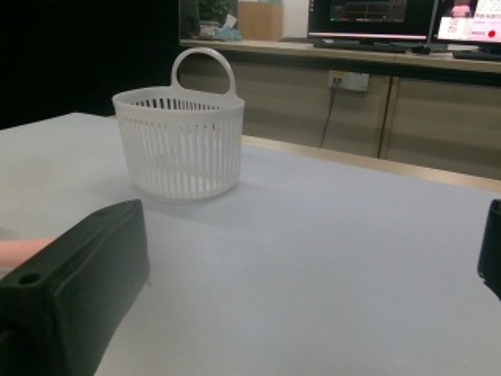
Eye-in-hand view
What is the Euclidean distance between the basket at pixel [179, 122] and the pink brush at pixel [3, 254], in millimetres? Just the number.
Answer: 161
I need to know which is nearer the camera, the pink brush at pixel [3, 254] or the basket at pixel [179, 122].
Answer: pink brush
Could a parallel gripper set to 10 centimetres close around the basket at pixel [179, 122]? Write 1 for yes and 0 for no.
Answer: 0
